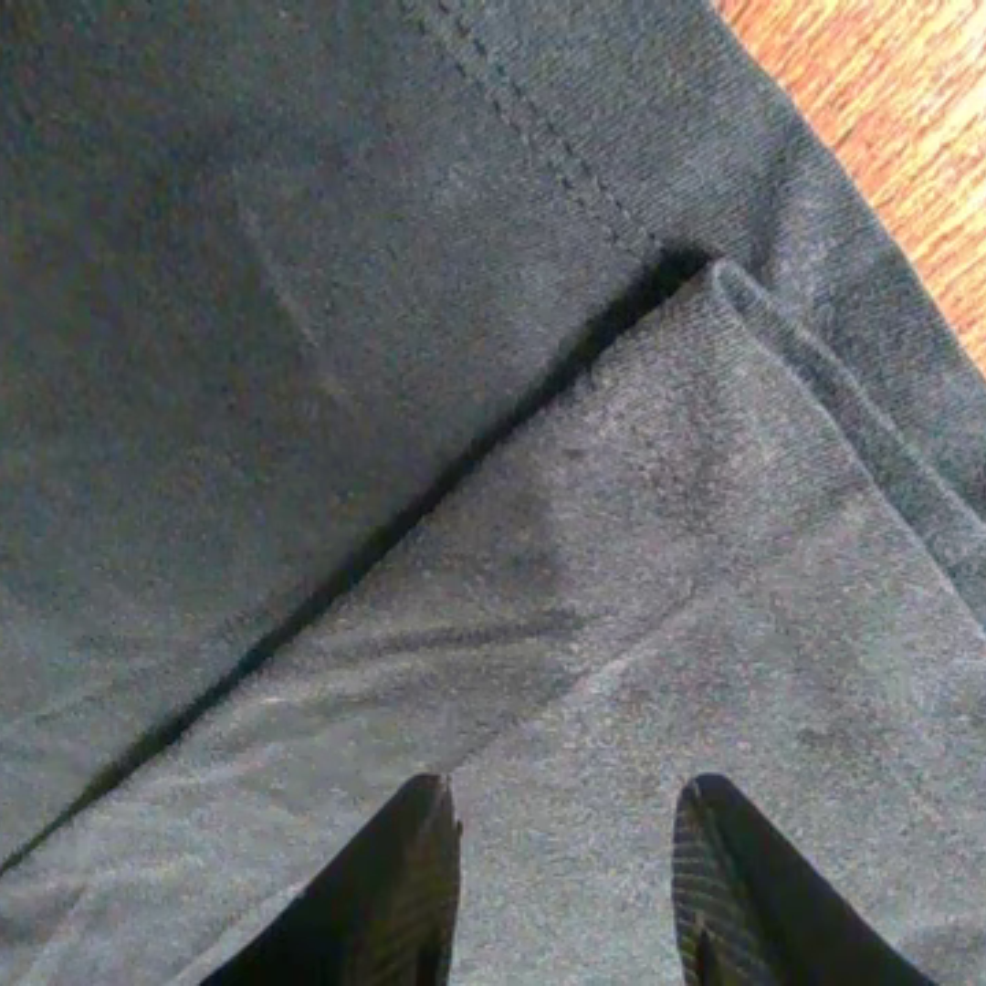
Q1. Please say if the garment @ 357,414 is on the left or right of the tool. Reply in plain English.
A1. For alignment with the garment @ 357,414, the direction of travel is left.

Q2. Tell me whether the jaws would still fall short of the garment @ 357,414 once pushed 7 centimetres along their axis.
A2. no

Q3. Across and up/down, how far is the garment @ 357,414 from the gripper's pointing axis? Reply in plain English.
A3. To center the garment @ 357,414 on the tool axis, the gripper moves 3.0 centimetres to the left and 2.8 centimetres up.

